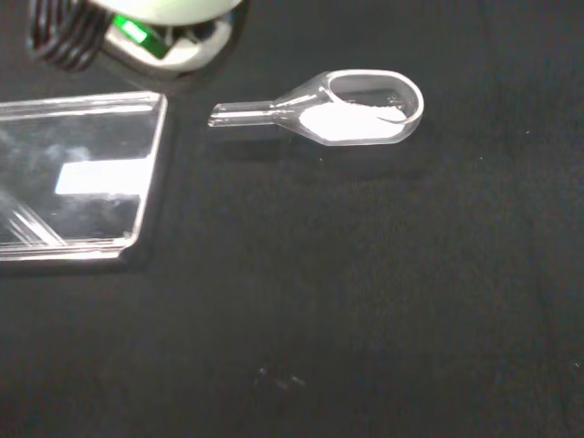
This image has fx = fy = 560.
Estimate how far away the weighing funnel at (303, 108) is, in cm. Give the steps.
Physical size ≈ 11.1 cm
Endpoints: (210, 112), (424, 105)
Size in pixels = √((424 - 210)² + (112 - 105)²) = 214 px
Distance = focal length · physical size / size in pixels = 560 · 11.1 / 214 = 29.0 cm
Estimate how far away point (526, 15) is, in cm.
30.3
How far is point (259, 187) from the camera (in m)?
0.273
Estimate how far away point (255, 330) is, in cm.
23.5
